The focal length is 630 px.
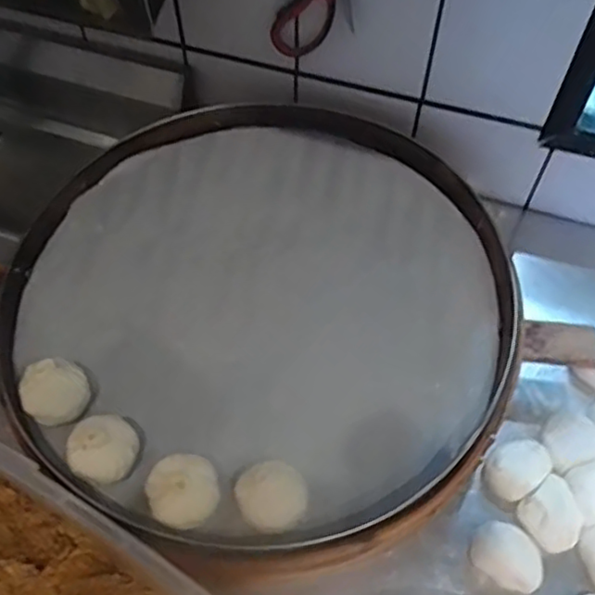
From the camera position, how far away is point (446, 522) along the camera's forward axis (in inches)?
23.25

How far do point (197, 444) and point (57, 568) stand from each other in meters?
0.156

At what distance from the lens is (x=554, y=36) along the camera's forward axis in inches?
25.42

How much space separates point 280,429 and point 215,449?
63 millimetres

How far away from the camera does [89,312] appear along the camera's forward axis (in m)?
0.658

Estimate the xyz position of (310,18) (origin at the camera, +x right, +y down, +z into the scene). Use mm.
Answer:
(13, -292, 679)

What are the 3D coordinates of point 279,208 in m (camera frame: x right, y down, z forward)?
(-0.021, -0.100, 0.713)

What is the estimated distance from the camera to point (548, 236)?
0.805m

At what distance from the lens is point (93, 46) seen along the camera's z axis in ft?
2.802

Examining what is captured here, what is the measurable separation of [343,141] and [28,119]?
0.497 m

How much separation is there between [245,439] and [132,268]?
0.770 feet

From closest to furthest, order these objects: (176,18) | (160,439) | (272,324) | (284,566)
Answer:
(284,566) → (160,439) → (272,324) → (176,18)

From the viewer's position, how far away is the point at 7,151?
0.978 metres

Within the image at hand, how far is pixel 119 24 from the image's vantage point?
0.662 meters

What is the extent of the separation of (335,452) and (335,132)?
0.390 meters

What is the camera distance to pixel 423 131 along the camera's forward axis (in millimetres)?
761

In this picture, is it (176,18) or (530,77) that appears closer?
(530,77)

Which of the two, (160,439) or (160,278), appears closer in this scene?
(160,439)

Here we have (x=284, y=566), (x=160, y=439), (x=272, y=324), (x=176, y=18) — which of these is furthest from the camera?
(x=176, y=18)

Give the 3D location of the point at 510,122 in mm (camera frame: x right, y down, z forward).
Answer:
(235, -193, 723)

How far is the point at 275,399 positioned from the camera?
59.1 cm

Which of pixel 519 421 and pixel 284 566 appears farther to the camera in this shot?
pixel 519 421

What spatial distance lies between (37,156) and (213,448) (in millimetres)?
688
